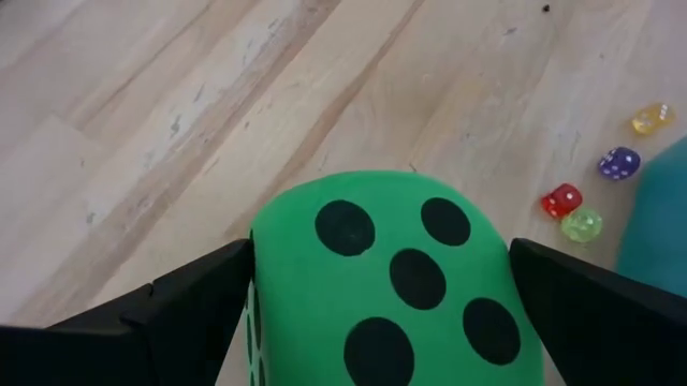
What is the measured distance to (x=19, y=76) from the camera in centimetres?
16.9

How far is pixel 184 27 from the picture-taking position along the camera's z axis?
0.178 metres

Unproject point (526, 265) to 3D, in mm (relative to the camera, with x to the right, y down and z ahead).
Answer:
(50, 19, 97)

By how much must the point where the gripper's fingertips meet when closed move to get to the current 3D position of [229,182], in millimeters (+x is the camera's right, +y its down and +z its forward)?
(-64, -25, 51)

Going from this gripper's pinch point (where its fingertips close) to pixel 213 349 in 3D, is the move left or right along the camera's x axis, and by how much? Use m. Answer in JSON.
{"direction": "left", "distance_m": 0.042}

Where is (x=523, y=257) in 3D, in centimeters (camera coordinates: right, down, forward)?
(5.0, 1.8, 9.8)

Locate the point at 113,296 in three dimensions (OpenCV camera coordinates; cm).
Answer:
(-9.9, 4.3, 14.7)

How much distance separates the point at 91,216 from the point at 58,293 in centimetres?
3.4

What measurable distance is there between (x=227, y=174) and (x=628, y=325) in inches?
5.85

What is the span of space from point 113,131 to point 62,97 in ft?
0.105

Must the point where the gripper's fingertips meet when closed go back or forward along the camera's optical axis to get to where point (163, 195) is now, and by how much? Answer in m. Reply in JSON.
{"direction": "forward", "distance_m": 0.048}

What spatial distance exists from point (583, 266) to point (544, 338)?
0.022 metres

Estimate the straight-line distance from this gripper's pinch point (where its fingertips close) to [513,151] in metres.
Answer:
0.110

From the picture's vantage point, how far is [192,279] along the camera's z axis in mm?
77

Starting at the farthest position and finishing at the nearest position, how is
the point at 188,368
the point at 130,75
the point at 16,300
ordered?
1. the point at 130,75
2. the point at 16,300
3. the point at 188,368

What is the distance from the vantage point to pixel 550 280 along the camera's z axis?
8.7cm

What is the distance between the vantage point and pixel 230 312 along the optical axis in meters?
0.092

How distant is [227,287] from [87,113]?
0.445 feet

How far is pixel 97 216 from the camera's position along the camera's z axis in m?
0.155

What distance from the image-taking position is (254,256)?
0.095 meters

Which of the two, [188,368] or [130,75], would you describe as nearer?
[188,368]

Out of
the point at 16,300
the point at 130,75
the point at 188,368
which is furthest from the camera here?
the point at 130,75

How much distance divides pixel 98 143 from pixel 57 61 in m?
0.051

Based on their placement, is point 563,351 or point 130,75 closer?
point 563,351

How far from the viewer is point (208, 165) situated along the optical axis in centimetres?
16.2

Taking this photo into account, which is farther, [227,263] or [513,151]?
[513,151]

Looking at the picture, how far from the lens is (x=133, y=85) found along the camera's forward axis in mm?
169
